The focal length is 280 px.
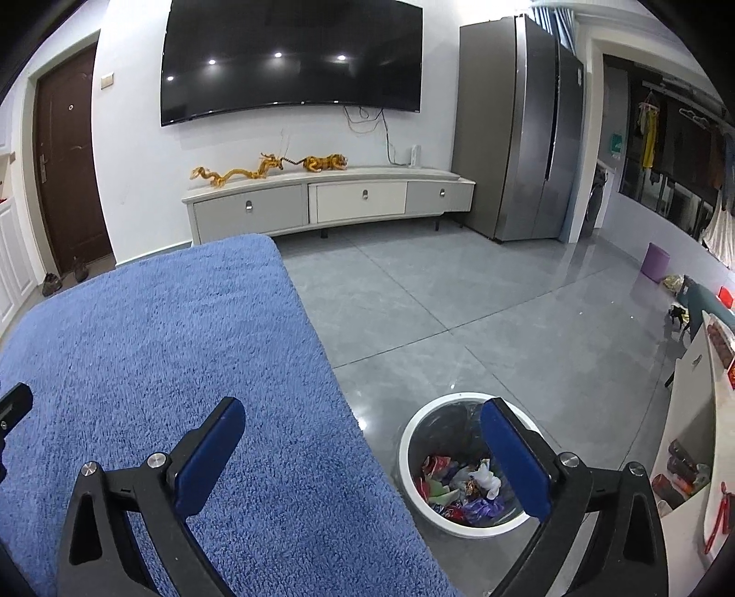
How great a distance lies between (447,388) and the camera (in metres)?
0.80

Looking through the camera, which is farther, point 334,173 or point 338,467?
point 334,173

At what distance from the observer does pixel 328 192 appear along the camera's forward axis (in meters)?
1.39

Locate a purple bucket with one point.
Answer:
(655,262)

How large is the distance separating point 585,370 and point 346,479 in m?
1.15

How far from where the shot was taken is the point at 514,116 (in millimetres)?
1238

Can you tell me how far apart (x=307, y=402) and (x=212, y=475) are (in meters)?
0.12

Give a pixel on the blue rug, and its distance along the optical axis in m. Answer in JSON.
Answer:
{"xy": [161, 345], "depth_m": 0.226}

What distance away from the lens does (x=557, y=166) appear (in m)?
1.54

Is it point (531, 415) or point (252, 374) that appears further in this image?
point (531, 415)

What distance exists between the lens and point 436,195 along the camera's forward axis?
168.3 centimetres

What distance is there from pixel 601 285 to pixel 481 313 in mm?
1268

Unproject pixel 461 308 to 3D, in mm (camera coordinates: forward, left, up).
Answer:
(1136, -414, 47)

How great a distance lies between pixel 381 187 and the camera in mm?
1502

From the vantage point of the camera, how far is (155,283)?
12.32 inches

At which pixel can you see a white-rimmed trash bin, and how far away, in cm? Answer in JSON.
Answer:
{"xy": [469, 532], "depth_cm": 26.1}

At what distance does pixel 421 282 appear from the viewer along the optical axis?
1289 mm

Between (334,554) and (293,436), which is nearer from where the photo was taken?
(334,554)

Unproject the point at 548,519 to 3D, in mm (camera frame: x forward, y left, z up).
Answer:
(43, -44, -47)

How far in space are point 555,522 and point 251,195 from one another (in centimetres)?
146.4

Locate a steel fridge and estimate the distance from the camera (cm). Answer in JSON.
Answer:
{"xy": [524, 152], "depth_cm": 136.4}
